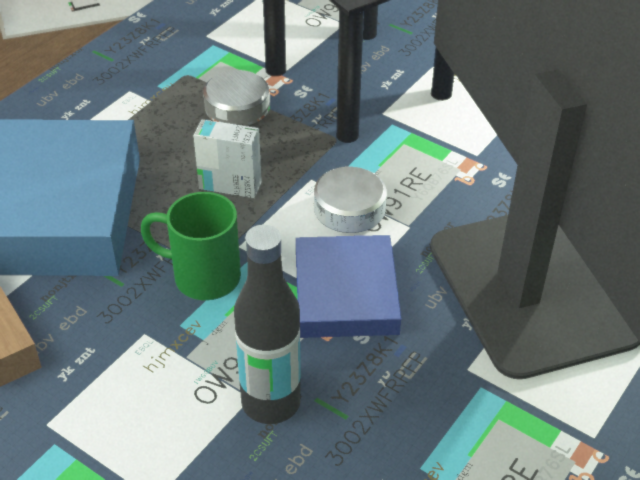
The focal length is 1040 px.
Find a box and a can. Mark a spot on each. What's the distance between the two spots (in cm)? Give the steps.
Box: pixel (228, 158), depth ≈ 121.2 cm
Can: pixel (349, 199), depth ≈ 119.9 cm
Gap in the image plane ≈ 14.9 cm
Depth gap = 121.2 - 119.9 = 1.3 cm
Distance = √(gap in the image plane² + depth gap²) = √(14.9² + 1.3²) = 15.0 cm
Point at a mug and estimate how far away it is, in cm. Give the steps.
Position in the image: (200, 257)
Opposite edges: (177, 200), (226, 294)
Span in pixels = √((226 - 177)² + (294 - 200)²) = 106 px
Physical span ≈ 11.5 cm
Distance from the camera = focal length · physical span / span in pixels = 1040 · 11.5 / 106 = 112.8 cm
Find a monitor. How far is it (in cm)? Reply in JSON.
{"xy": [552, 179], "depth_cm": 98.7}
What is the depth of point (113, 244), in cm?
112.9
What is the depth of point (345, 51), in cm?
122.6
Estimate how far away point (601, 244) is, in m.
0.965
